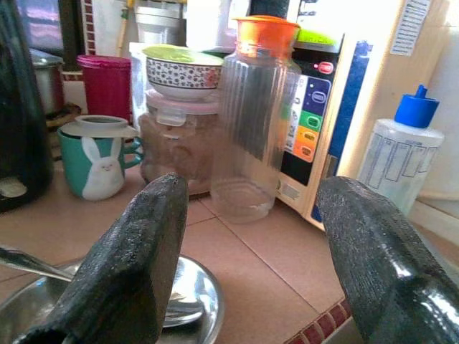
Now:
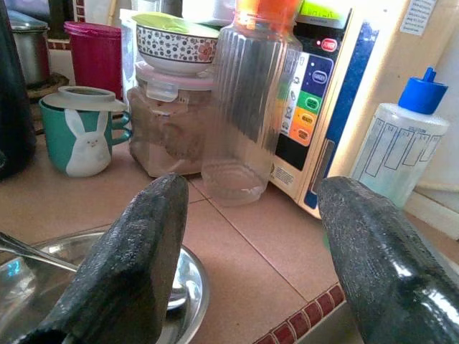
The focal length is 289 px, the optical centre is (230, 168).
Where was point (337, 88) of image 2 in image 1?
[336, 107]
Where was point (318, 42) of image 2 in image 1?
[315, 65]
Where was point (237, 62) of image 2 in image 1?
[240, 87]
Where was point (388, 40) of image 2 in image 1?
[380, 61]
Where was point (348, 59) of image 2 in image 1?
[344, 80]
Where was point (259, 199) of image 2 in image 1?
[268, 215]
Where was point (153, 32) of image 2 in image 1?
[162, 63]
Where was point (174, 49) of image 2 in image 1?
[182, 78]
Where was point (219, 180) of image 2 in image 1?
[228, 199]
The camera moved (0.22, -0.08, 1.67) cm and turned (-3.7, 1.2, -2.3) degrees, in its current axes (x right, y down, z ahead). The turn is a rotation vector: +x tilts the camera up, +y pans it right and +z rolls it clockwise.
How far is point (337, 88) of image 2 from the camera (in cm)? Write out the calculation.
Same point in image 1: (336, 107)
Lens distortion: small
Without the rotation = (336, 107) rotated by (3.7, -1.2, 2.3) degrees = (334, 92)
Disparity in y = 92 − 88 = 4 px, too small to triangulate
Depth by eye ≈ 29.9 cm
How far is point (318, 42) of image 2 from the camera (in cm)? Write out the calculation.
Same point in image 1: (315, 65)
Lens distortion: small
Without the rotation = (315, 65) rotated by (3.7, -1.2, 2.3) degrees = (315, 48)
Disparity in y = 48 − 42 = 6 px, too small to triangulate
Depth by eye ≈ 30.7 cm
